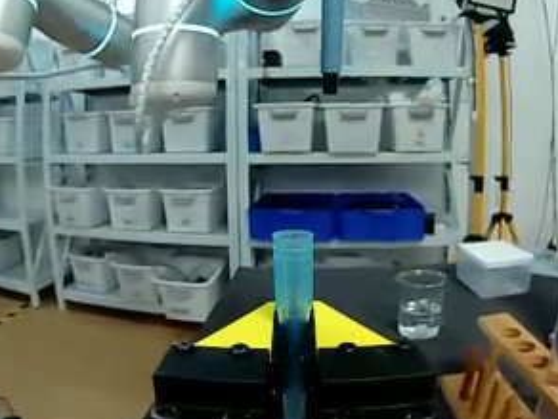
Input: Between point [37, 374] and point [165, 176], how far is it?
(a) 2.71m
(b) 1.42m
Output: (b)
Input: Check whether the distance from the camera to point [165, 176] is below 4.8m.
(a) Yes
(b) No
Output: (a)
Input: Which is the more faraway one, point [102, 341] or point [37, 374]?
(a) point [37, 374]
(b) point [102, 341]
Output: (b)
Input: Measure how far point [127, 142] and point [102, 341] are from each other.
(a) 0.46m
(b) 1.08m
(c) 0.70m
(d) 1.67m
Output: (b)
Input: Please verify whether the lens is less than 5m from point [127, 142].
(a) Yes
(b) No
Output: (a)
Input: I want to know how far point [352, 253] is from point [457, 395].
(a) 1.94m
(b) 7.07m
(c) 3.70m
Output: (a)
Input: Work out how far point [493, 56] is from the camera's viewpoint.
(a) 2.19m
(b) 3.73m
Output: (a)
Input: Need depth of point [352, 253] from the camera.
(a) 4.66m
(b) 2.27m
Output: (b)
